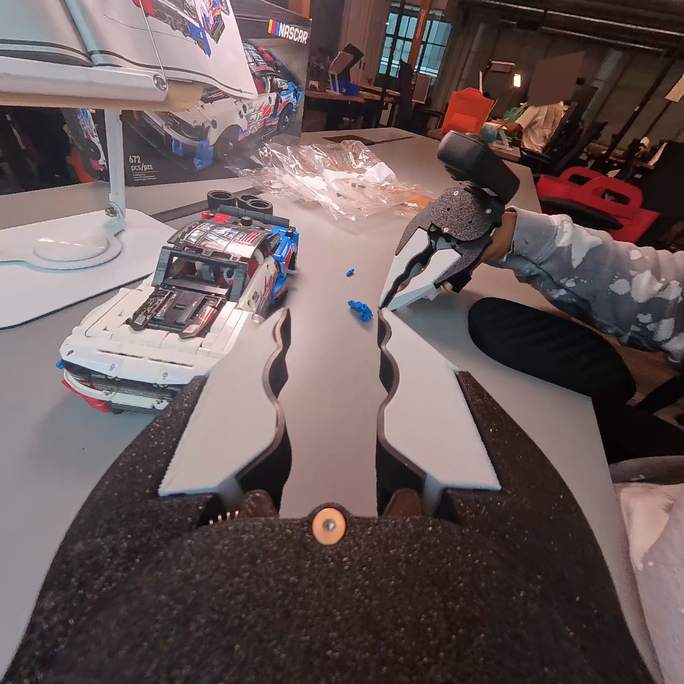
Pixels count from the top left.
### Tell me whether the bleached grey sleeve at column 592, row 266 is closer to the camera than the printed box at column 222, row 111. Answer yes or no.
yes

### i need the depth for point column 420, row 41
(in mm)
roughly 4784 millimeters

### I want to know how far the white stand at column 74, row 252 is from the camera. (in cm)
roughly 30.6 centimeters

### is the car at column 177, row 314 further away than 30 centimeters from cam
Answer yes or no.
no

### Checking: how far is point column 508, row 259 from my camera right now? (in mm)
roughly 360 millimeters

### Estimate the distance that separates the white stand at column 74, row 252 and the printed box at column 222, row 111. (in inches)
roughly 15.0 inches

